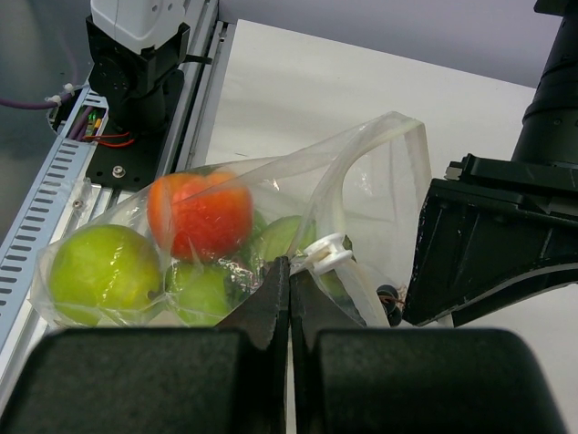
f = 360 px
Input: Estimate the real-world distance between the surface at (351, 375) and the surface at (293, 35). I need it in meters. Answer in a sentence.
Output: Going straight from the surface at (351, 375) to the surface at (293, 35) covers 0.652 meters.
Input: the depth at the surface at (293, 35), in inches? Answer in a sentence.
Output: The estimated depth of the surface at (293, 35) from the camera is 23.6 inches.
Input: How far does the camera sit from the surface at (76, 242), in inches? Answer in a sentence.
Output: Looking through the camera, the surface at (76, 242) is about 9.2 inches away.
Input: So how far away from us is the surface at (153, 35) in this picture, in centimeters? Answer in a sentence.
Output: The surface at (153, 35) lies at roughly 31.1 centimeters from the camera.
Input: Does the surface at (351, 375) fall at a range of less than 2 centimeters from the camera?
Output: no
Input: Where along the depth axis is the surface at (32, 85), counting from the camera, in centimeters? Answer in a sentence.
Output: The surface at (32, 85) sits 44.4 centimeters from the camera.
